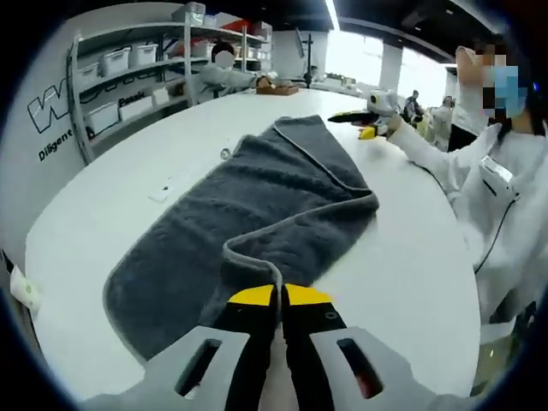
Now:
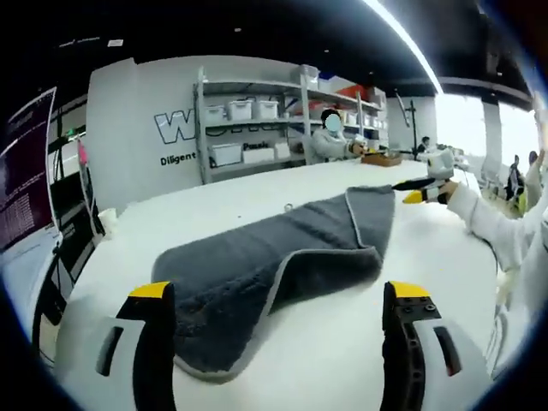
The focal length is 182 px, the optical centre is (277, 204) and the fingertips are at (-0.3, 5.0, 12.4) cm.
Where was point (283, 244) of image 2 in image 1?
[264, 205]
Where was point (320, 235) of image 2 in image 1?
[300, 184]
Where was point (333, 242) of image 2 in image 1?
[317, 189]
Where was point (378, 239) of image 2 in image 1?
[356, 179]
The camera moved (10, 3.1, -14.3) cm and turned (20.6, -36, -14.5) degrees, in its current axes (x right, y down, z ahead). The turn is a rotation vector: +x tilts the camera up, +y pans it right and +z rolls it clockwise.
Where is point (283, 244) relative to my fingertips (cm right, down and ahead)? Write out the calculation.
Same point in image 1: (264, 205)
Lens distortion: small
With the camera's turn undone = (264, 205) rotated by (-20.6, 36, 14.5) degrees = (384, 295)
Disparity in x = 384 − 283 = 101 px
Pixels from centre = 384 − 277 = 107 px
Depth = (focal length × move right − pixels from centre × move ahead) ÷ disparity = (182 × 10 − 107 × (-14.3)) ÷ 101 = (1820 − (-1530.1)) ÷ 101 = 3350.1 ÷ 101 = 33.2 cm
Right of the camera = (x − centre x) × depth ÷ focal length = (283 − 277) × 33.2 ÷ 182 = 1.1 cm
Down from the camera = (y − centre y) × depth ÷ focal length = (244 − 204) × 33.2 ÷ 182 = 7.3 cm
From the fingertips = (right, down, depth) − fingertips = (1.1, 7.3, 33.2) − (-0.3, 5.0, 12.4) = (1.4, 2.3, 20.8) cm
Between the fingers? no
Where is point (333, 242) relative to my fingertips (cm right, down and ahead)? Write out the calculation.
Same point in image 1: (317, 189)
Lens distortion: small
With the camera's turn undone = (317, 189) rotated by (-20.6, 36, 14.5) degrees = (484, 305)
Disparity in x = 484 − 333 = 151 px
Pixels from centre = 484 − 277 = 207 px
Depth = (focal length × move right − pixels from centre × move ahead) ÷ disparity = (182 × 10 − 207 × (-14.3)) ÷ 151 = (1820 − (-2960.1)) ÷ 151 = 4780.1 ÷ 151 = 31.7 cm
Right of the camera ≈ 10.2 cm
Down from the camera ≈ 6.9 cm
From the fingertips = (right, down, depth) − fingertips = (10.2, 6.9, 31.7) − (-0.3, 5.0, 12.4) = (10.5, 1.9, 19.3) cm
Between the fingers? no
